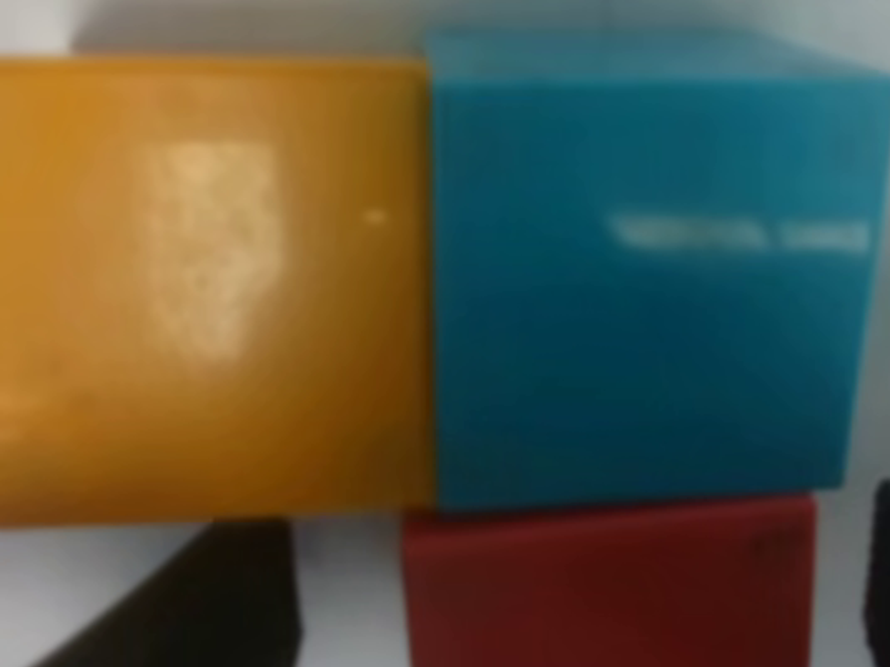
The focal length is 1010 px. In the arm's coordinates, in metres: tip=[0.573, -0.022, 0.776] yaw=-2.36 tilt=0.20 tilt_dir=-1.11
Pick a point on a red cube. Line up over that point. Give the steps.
Red cube: pixel (606, 591)
Where the gripper would land: (556, 536)
Offset right in the image ≈ 0.003 m
Offset up in the image ≈ 0.003 m
Image right, in the arm's axes = (cos(yaw), sin(yaw)) = (cos(-2.36), sin(-2.36)) = (-0.710, -0.704)
Image up, in the arm's axes = (-sin(yaw), cos(yaw)) = (0.704, -0.710)
Move = offset right × image right + offset up × image up = 0.003 × (-0.710, -0.704) + 0.003 × (0.704, -0.710) = (0.000, -0.004) m
Goal = tip + move = (0.573, -0.022) + (0.000, -0.004) = (0.573, -0.026) m
Length of the move = √(0.000² + (-0.004)²) = 0.004 m
Lined up to begin with (within 0.02 m)? 0.004 < 0.02, so yes
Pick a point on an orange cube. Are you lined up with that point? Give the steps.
Orange cube: pixel (198, 283)
Where the gripper would land: (556, 536)
Offset right in the image ≈ -0.035 m
Offset up in the image ≈ 0.035 m
Image right, in the arm's axes = (cos(yaw), sin(yaw)) = (cos(-2.36), sin(-2.36)) = (-0.710, -0.704)
Image up, in the arm's axes = (-sin(yaw), cos(yaw)) = (0.704, -0.710)
Move = offset right × image right + offset up × image up = -0.035 × (-0.710, -0.704) + 0.035 × (0.704, -0.710) = (0.049, 0.000) m
Goal = tip + move = (0.573, -0.022) + (0.049, 0.000) = (0.622, -0.022) m
Length of the move = √(0.049² + 0.000²) = 0.049 m
Lined up (within 0.02 m)? 0.049 ≥ 0.02, so no
